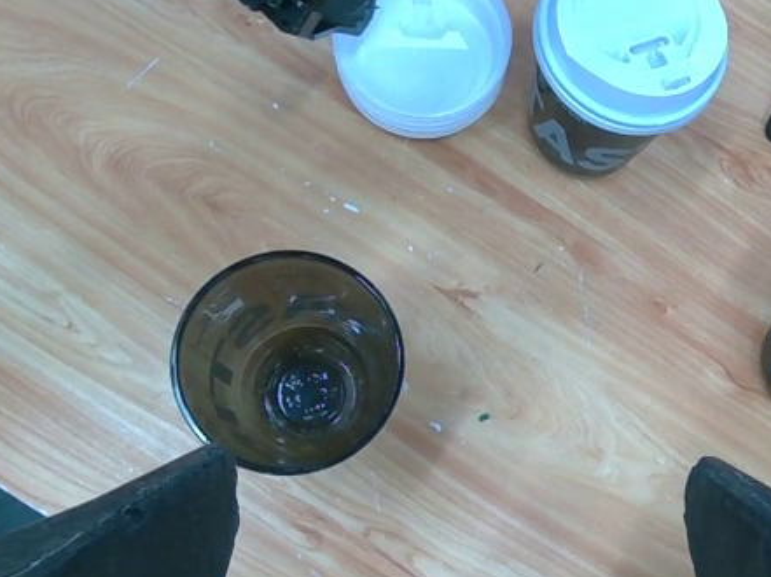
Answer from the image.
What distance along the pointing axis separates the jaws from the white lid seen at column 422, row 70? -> ~28.8 centimeters
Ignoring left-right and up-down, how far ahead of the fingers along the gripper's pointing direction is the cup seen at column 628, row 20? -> ~25.0 centimeters
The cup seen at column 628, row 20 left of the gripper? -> nope
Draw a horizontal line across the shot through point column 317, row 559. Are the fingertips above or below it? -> above
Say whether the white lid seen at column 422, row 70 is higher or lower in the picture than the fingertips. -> higher
